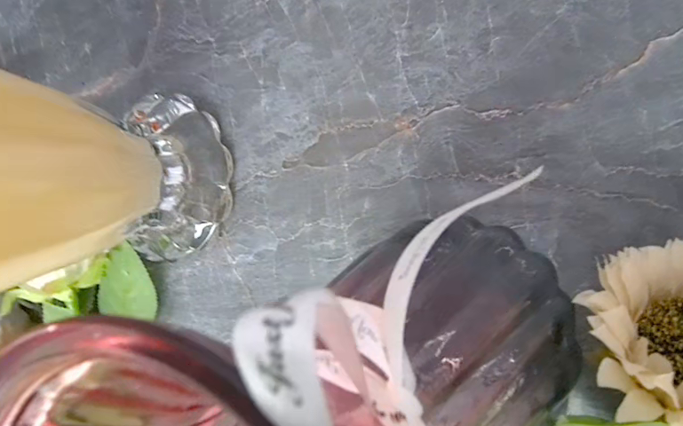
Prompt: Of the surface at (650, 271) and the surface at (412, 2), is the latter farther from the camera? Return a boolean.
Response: True

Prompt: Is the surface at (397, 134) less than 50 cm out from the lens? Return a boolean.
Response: True

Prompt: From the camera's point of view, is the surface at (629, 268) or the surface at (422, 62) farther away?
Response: surface at (422, 62)

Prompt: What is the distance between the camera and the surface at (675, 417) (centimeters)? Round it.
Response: 18

